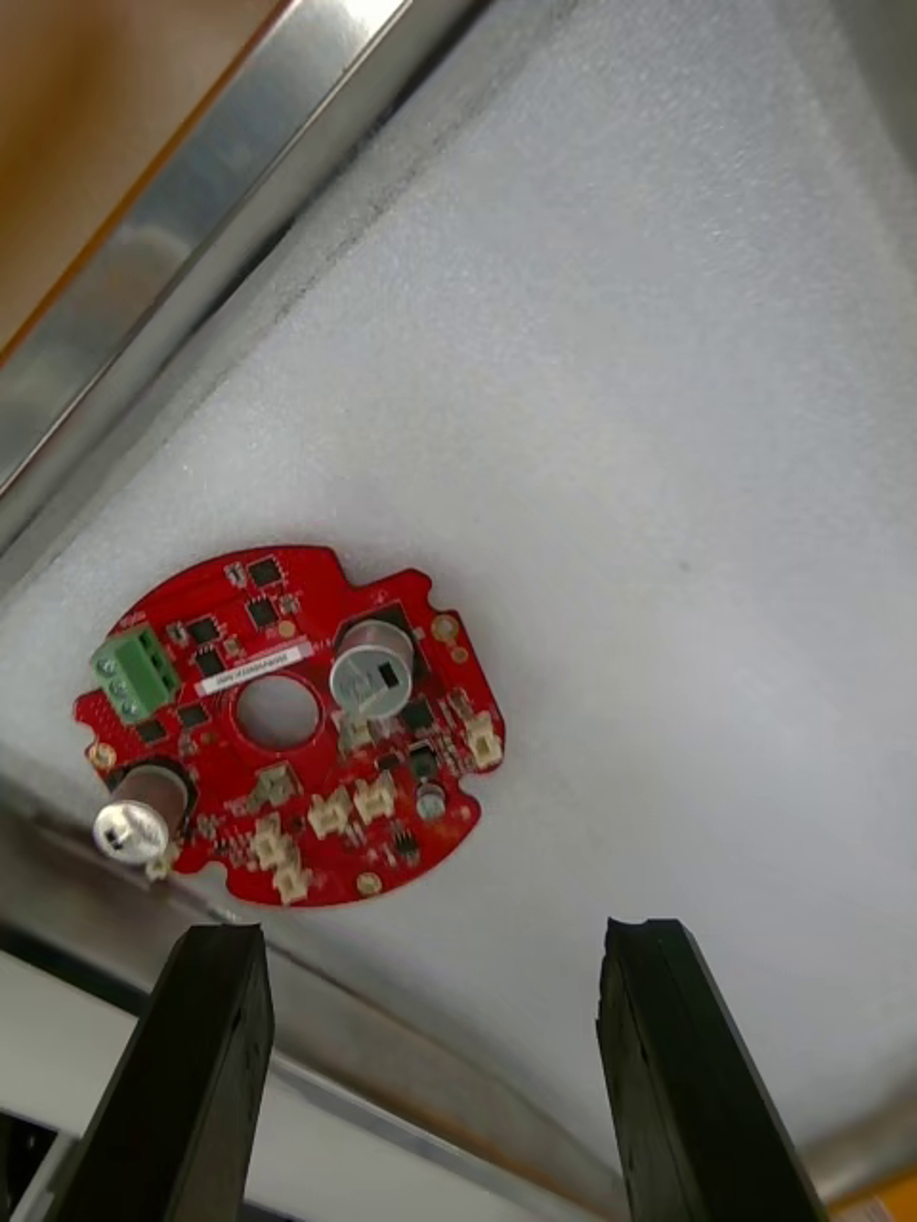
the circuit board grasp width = 2.9in.
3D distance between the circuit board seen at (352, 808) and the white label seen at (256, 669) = 1.6in.
